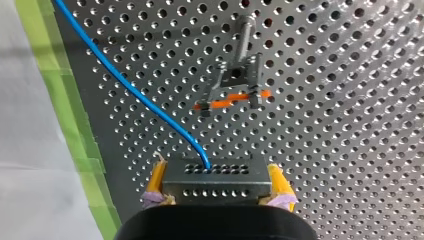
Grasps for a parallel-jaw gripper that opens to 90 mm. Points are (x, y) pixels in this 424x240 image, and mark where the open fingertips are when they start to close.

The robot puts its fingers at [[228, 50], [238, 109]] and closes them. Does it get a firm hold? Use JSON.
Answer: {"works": true}

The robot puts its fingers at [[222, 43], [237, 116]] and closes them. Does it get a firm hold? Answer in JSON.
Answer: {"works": true}

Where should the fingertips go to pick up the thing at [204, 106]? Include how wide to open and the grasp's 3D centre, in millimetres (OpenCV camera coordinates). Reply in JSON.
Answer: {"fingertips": [[231, 55], [238, 103]], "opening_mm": 30, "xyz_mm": [13, -28, 175]}

